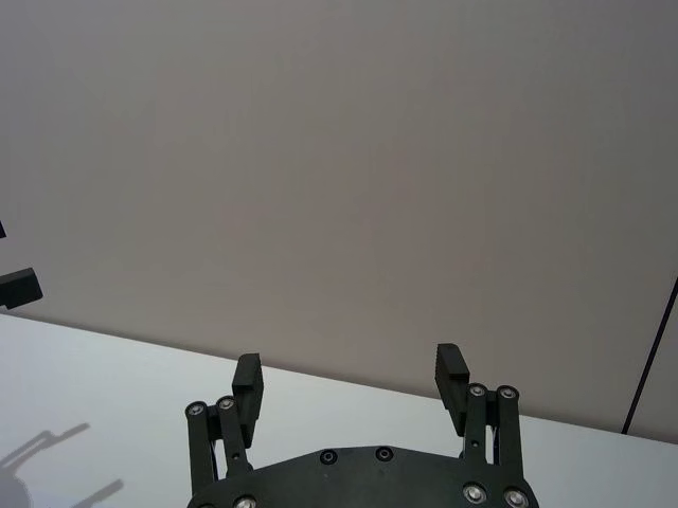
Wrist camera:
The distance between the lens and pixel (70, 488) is 33.4 centimetres.
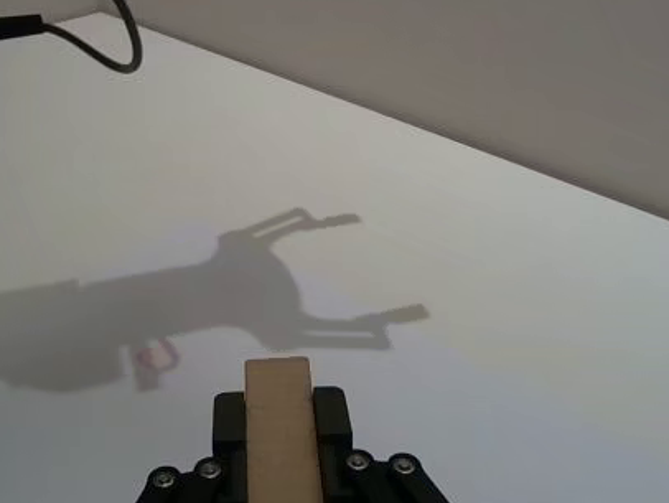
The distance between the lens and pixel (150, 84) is 53.3 centimetres.
